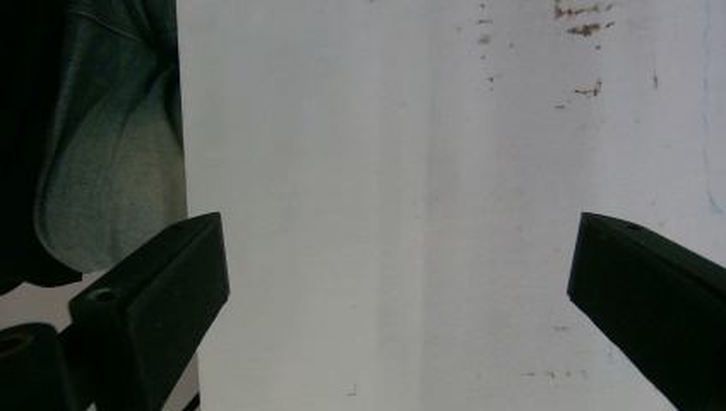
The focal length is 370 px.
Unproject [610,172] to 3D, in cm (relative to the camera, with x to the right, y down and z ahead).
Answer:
(13.9, -1.8, 20.7)

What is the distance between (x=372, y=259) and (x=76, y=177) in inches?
11.25

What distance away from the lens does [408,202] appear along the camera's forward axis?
0.22 meters

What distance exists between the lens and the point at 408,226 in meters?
0.22

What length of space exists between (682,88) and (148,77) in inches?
17.04

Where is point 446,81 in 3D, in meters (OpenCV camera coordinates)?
(0.048, -0.071, 0.214)

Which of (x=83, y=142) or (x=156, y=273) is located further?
(x=83, y=142)

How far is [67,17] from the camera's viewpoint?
1.069 feet

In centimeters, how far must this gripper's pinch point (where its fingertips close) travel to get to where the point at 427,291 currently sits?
12.1

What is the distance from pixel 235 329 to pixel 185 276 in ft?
0.58

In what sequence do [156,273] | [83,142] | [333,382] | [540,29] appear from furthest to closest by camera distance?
[83,142] → [333,382] → [540,29] → [156,273]

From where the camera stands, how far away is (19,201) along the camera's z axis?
0.32 meters

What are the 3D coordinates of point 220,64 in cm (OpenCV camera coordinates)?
(-8.7, -8.6, 22.7)

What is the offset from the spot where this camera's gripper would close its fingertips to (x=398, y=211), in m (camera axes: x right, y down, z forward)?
(0.012, -0.003, 0.108)

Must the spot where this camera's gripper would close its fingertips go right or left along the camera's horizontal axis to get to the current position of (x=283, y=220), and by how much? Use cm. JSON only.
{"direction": "left", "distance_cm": 5.7}

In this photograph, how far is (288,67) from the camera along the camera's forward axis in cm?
22.3

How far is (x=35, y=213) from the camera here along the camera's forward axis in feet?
1.06

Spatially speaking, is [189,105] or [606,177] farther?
[189,105]

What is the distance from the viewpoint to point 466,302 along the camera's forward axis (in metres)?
0.22

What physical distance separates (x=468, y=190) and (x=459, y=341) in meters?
0.09

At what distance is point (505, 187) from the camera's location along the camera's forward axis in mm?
213

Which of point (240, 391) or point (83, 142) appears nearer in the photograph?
point (240, 391)

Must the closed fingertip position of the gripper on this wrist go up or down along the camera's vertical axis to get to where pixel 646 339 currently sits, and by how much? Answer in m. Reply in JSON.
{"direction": "down", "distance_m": 0.019}

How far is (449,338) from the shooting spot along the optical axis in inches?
8.69

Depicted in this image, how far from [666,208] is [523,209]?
78 millimetres

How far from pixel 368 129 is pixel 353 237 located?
65mm

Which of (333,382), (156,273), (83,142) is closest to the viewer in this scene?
(156,273)
